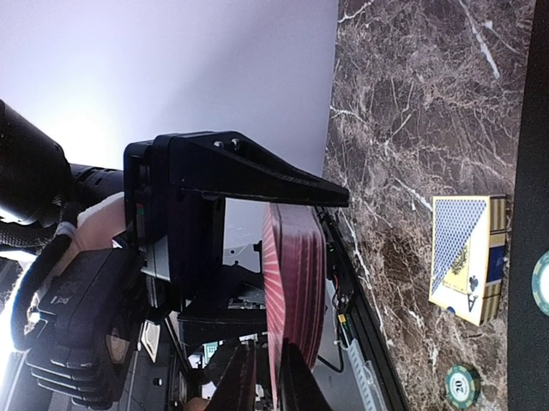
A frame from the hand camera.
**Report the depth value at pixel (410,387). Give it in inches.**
10.1 inches

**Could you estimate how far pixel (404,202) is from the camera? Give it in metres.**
0.293 metres

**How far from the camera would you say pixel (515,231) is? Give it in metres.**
0.143 metres

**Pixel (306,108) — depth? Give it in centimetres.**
55.8 centimetres

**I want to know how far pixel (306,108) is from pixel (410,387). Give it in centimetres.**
50.4 centimetres

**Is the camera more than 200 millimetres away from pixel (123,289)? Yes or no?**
no

